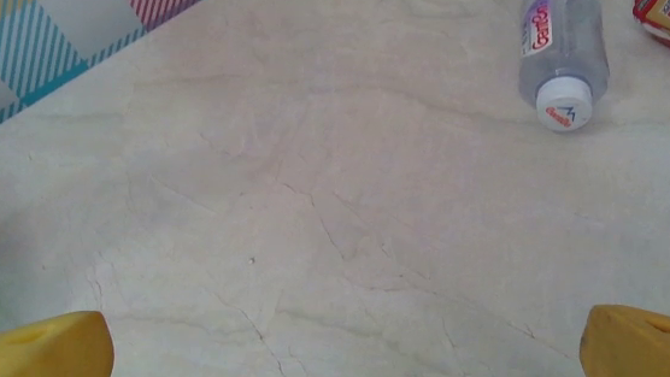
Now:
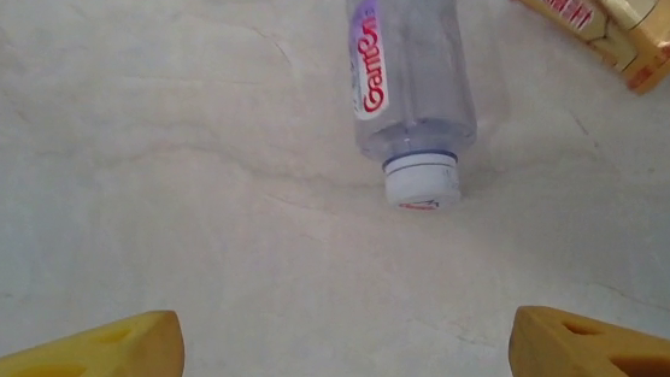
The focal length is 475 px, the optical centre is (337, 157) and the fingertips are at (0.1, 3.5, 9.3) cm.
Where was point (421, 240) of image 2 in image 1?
[552, 154]
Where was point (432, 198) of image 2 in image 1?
[572, 104]
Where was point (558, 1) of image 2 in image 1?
out of view
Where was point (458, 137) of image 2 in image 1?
[595, 76]
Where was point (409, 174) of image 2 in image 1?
[558, 84]
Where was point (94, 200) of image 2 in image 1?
[304, 109]
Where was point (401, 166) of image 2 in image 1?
[552, 82]
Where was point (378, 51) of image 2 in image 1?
[547, 20]
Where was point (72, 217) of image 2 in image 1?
[286, 116]
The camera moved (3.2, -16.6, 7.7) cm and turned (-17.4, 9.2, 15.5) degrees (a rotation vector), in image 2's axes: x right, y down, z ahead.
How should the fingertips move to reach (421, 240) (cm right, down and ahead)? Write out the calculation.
Match in image 1: (552, 154)
Lens distortion: small
Corrected for the turn = (552, 154) rotated by (17.4, -9.2, -15.5) degrees = (449, -38)
Parallax in y = -38 - 240 = -278 px
Pixels from centre = -38 - 157 = -195 px
Depth = (focal length * move down - pixels from centre * move ahead) / parallax = (475 * (-16.6) - (-195) * 7.7) / (-278) = (-7885 - (-1501.5)) / (-278) = -6383.5 / (-278) = 23.0 cm
Right of the camera = (x - centre x) * depth / focal length = (421 - 337) * 23.0 / 475 = 4.1 cm
Down from the camera = (y - centre y) * depth / focal length = (240 - 157) * 23.0 / 475 = 4.0 cm
From the fingertips = (right, down, depth) - fingertips = (4.1, 4.0, 23.0) - (0.1, 3.5, 9.3) = (4.0, 0.5, 13.7) cm
Would closing now pinch that exact spot? no
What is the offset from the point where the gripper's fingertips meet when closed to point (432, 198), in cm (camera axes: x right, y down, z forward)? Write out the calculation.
Match in image 1: (572, 104)
Lens distortion: small
Corrected for the turn = (572, 104) rotated by (17.4, -9.2, -15.5) degrees = (459, -98)
Parallax in y = -98 - 198 = -296 px
Pixels from centre = -98 - 157 = -255 px
Depth = (focal length * move down - pixels from centre * move ahead) / parallax = (475 * (-16.6) - (-255) * 7.7) / (-296) = (-7885 - (-1963.5)) / (-296) = -5921.5 / (-296) = 20.0 cm
Right of the camera = (x - centre x) * depth / focal length = (432 - 337) * 20.0 / 475 = 4.0 cm
Down from the camera = (y - centre y) * depth / focal length = (198 - 157) * 20.0 / 475 = 1.7 cm
From the fingertips = (right, down, depth) - fingertips = (4.0, 1.7, 20.0) - (0.1, 3.5, 9.3) = (3.9, -1.8, 10.7) cm
Would closing now pinch that exact spot? no
